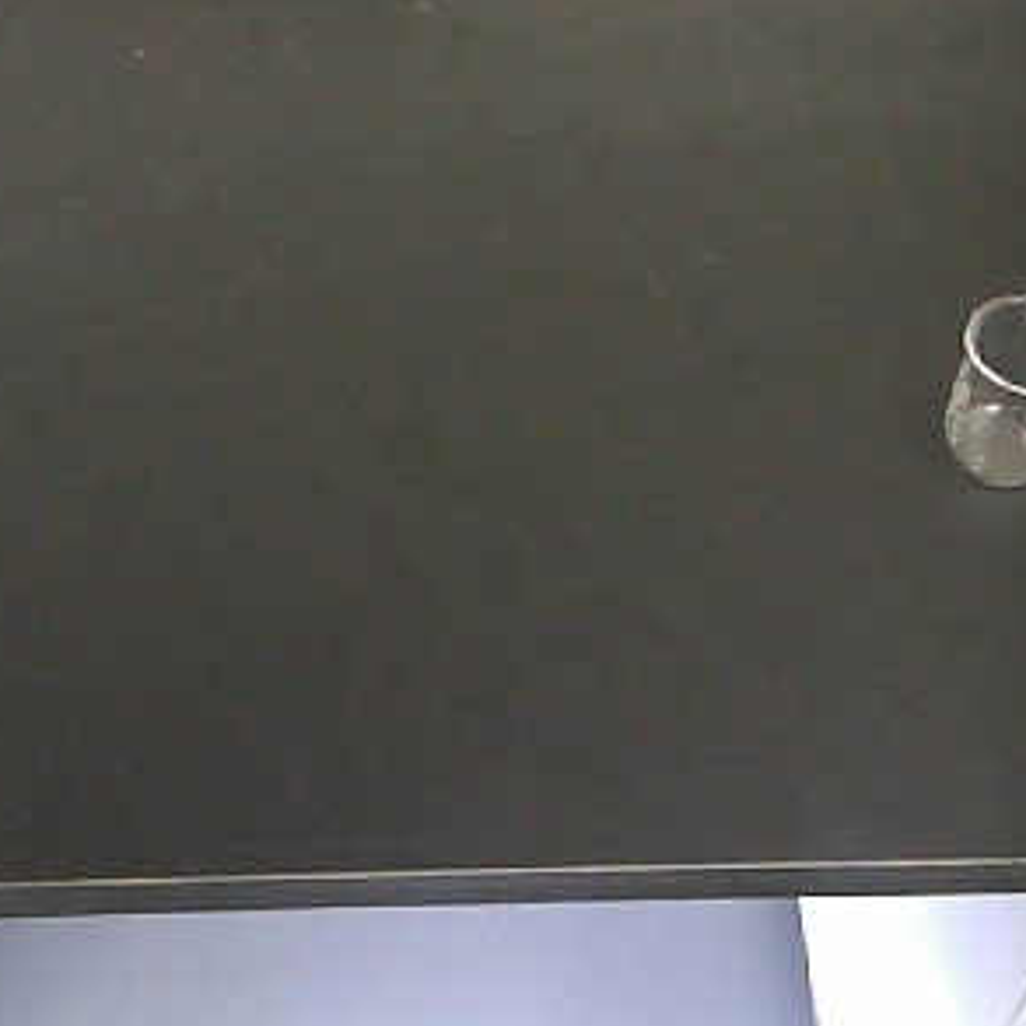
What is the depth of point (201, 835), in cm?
55.6
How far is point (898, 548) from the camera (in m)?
0.625
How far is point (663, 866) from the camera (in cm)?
55.4
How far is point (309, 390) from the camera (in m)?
0.672
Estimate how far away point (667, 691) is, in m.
0.589
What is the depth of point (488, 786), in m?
0.565
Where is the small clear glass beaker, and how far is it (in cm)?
(1024, 372), 63.4 cm
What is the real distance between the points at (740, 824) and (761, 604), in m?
0.086
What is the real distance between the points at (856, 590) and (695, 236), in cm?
18.8
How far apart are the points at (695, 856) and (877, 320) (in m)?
0.245
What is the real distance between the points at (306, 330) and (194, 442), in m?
0.069
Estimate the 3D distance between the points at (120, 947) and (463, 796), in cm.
85.9
